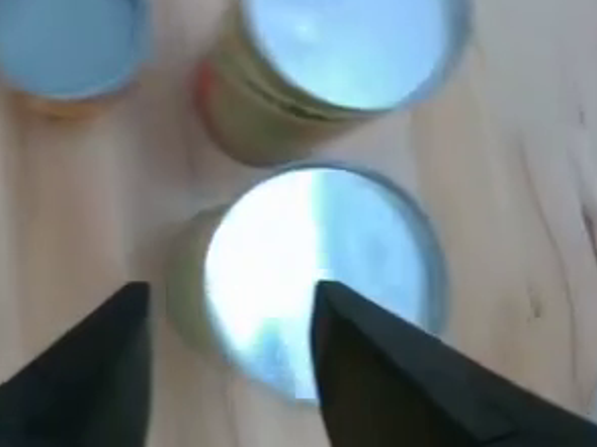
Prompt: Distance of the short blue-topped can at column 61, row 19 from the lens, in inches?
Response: 9.1

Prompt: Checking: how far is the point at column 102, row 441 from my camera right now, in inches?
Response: 2.5

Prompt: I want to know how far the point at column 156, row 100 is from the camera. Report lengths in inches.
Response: 10.5

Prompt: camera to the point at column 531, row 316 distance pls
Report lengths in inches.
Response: 12.3

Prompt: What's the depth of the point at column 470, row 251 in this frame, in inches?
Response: 12.1

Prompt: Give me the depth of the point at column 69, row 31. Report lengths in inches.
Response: 9.1

